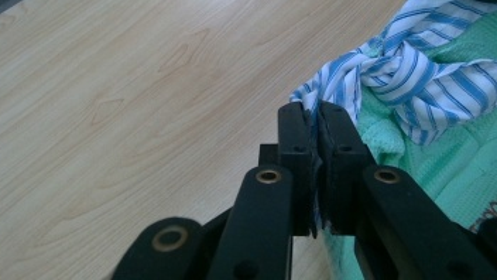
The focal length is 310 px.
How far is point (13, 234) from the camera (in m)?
0.211
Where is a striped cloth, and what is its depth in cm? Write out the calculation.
Location: (436, 95)
Edge pixels: (389, 25), (470, 120)
Span in pixels = sqrt((470 - 389)^2 + (120 - 25)^2) = 125 px
Physical span: about 4.5 cm
Depth = focal length * physical span / span in pixels = 310 * 4.5 / 125 = 11.2 cm
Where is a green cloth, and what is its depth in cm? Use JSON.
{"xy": [493, 170], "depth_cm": 20.8}
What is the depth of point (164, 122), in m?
0.244
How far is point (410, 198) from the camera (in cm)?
6.1
